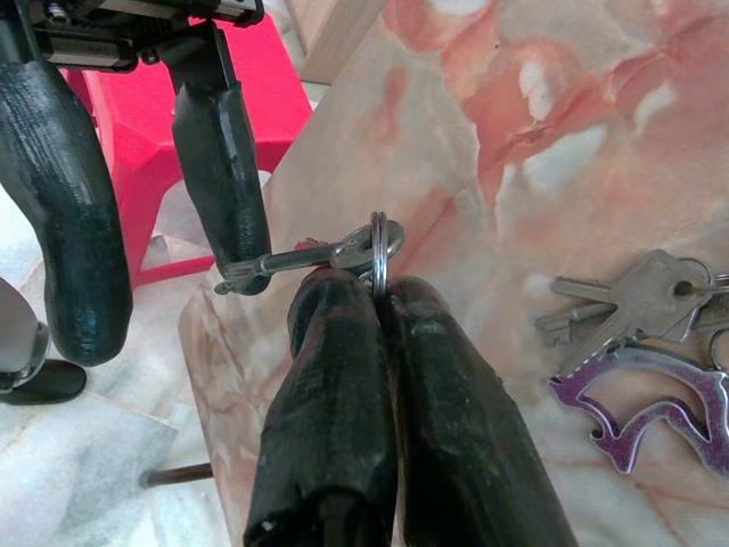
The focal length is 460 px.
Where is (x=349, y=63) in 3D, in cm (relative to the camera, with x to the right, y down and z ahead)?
(-0.5, -12.3, 28.0)

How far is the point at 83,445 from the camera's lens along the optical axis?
737 millimetres

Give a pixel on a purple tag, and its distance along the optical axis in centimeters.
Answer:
(650, 394), 16.0 centimeters

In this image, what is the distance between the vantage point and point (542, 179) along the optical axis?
7.35 inches

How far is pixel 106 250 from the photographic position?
0.354 feet

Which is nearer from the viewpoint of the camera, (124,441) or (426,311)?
(426,311)

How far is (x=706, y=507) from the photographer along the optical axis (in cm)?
15.1

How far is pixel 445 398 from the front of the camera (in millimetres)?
60

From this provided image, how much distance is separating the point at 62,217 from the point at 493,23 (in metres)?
0.183

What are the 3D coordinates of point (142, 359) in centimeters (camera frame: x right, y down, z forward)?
(-39.2, 17.4, 83.5)

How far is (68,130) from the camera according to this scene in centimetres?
10.1

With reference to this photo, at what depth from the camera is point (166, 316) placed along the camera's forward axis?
2.915ft

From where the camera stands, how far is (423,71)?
232 mm

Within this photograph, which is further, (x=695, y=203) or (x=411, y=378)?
(x=695, y=203)

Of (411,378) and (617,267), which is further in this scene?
(617,267)

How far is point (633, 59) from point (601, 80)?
0.011 m

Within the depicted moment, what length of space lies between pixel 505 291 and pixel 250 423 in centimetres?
35.7
